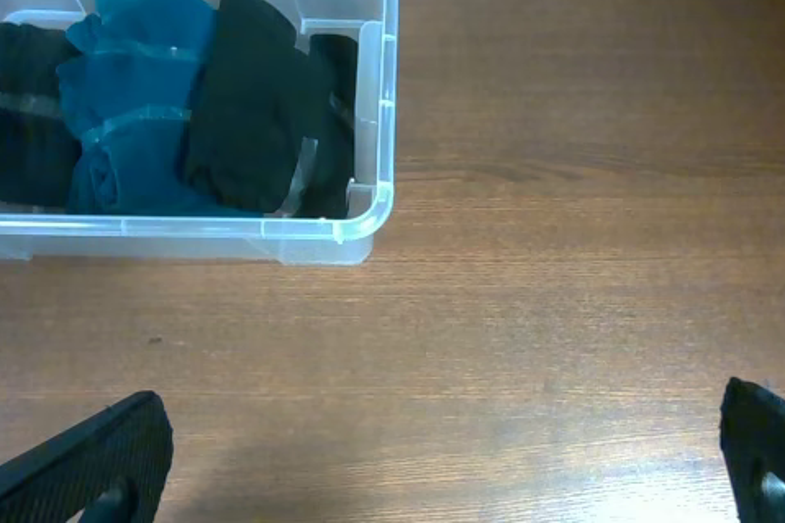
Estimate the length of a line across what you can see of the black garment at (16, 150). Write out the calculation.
Physical size ≈ 7.0 cm
Edge pixels: (6, 200), (24, 113)
Apparent size = √((24 - 6)² + (200 - 113)²) = 89 px
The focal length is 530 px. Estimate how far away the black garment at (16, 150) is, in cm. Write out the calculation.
Distance from the camera = focal length · physical size / apparent size = 530 · 7.0 / 89 = 41.7 cm
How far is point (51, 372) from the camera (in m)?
0.401
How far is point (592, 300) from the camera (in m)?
0.438
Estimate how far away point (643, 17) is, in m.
0.541
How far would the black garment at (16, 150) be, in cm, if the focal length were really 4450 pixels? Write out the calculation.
Distance from the camera = focal length · physical size / apparent size = 4450 · 7.0 / 89 = 350.0 cm
